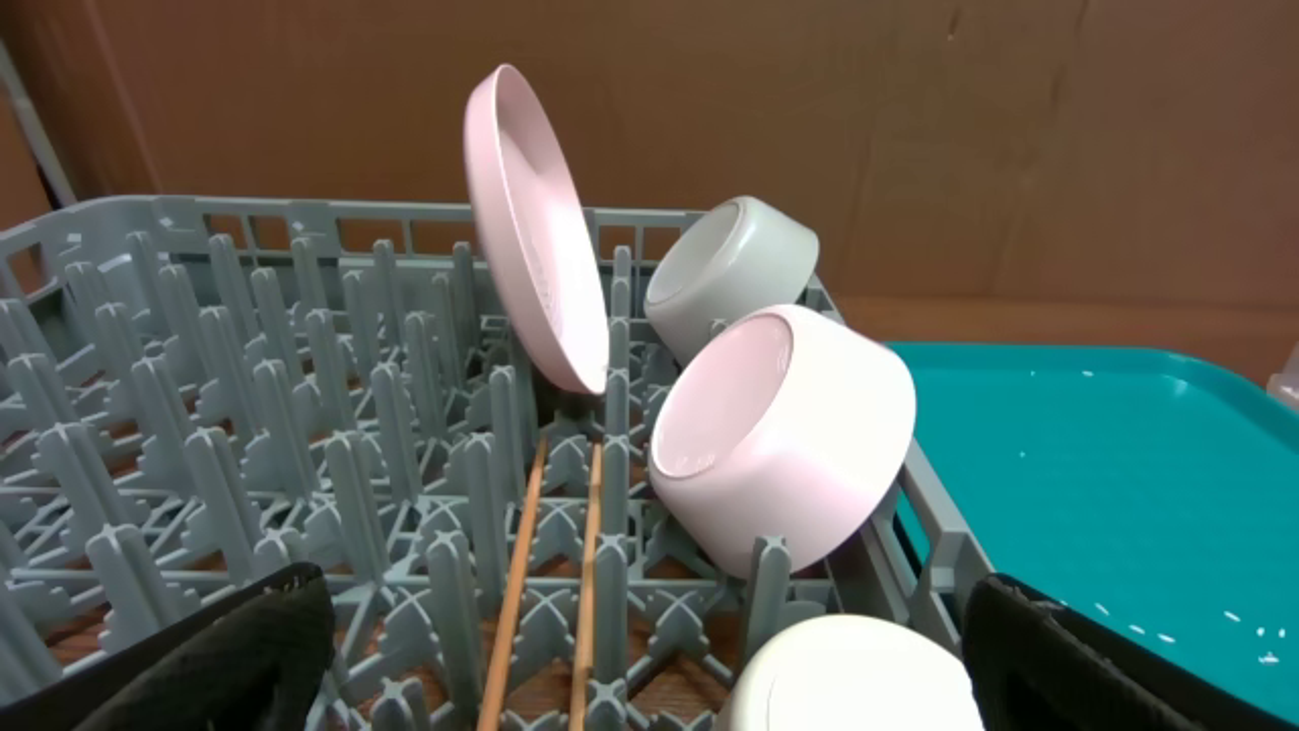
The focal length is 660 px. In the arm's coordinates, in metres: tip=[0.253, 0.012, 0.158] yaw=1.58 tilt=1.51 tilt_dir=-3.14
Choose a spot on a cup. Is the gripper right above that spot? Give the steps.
Cup: pixel (843, 681)
Going straight down, the gripper lands: below the picture
Gap right in the picture ≈ 0.051 m
Gap up in the picture ≈ 0.035 m
Picture right, in the arm's axes = (cos(yaw), sin(yaw)) = (cos(1.58), sin(1.58)) = (-0.009, 1.000)
Picture up, in the arm's axes = (-sin(yaw), cos(yaw)) = (-1.000, -0.009)
Move = gap right × picture right + gap up × picture up = 0.051 × (-0.009, 1.000) + 0.035 × (-1.000, -0.009) = (-0.035, 0.051) m
Goal = tip + move = (0.253, 0.012) + (-0.035, 0.051) = (0.218, 0.063) m
Length of the move = √((-0.035)² + 0.051²) = 0.062 m
Lined up (within 0.02 m)? 0.062 ≥ 0.02, so no
